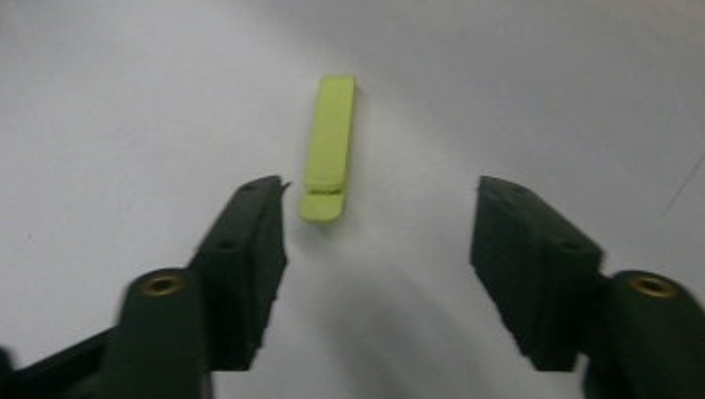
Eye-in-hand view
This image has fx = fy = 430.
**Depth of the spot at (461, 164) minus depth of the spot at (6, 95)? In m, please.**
-0.028 meters

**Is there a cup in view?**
No, there's no cup.

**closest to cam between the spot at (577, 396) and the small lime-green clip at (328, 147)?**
the spot at (577, 396)

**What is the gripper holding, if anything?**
The gripper is open and isn't holding anything.

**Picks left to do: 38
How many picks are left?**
38 picks

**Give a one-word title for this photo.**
Gripper

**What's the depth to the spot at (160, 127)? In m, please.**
0.164 meters

